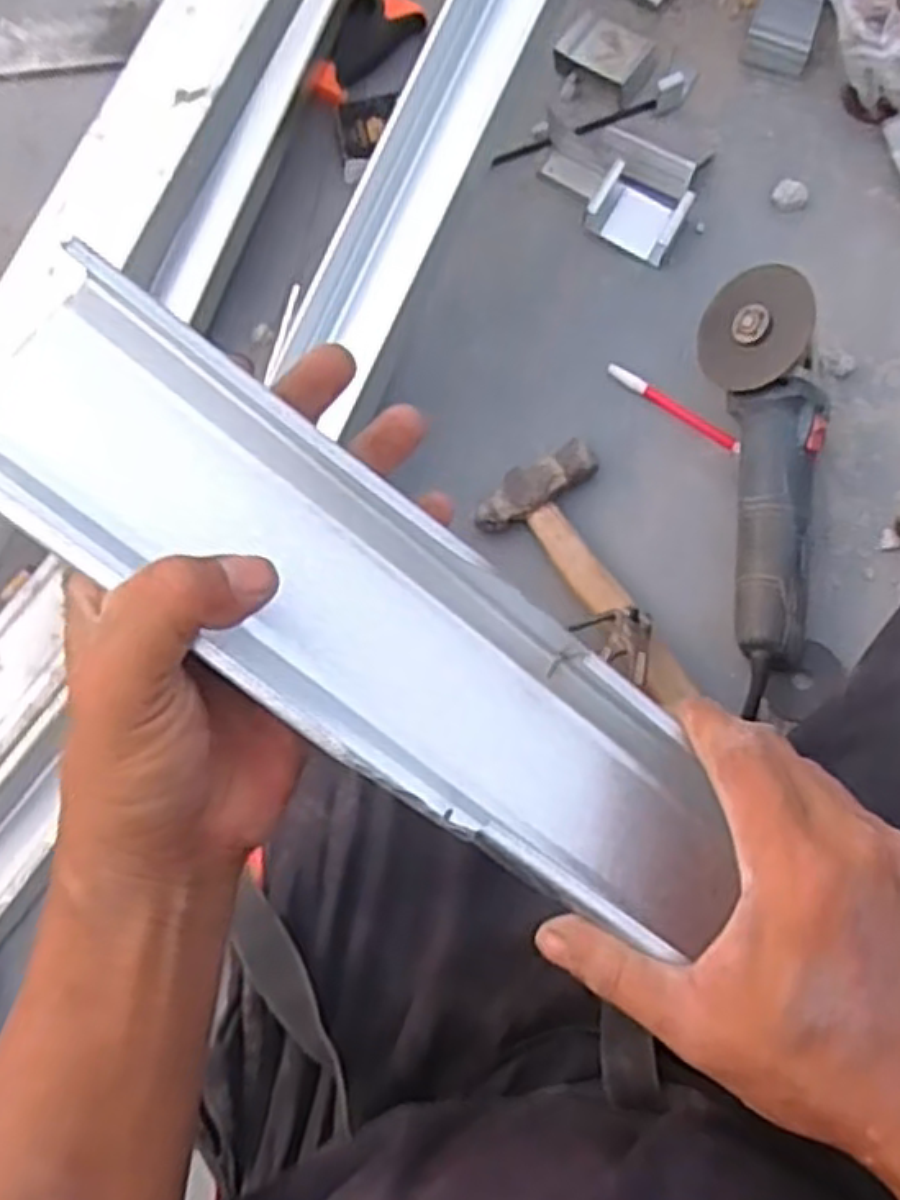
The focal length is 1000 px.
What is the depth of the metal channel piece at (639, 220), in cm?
85.6
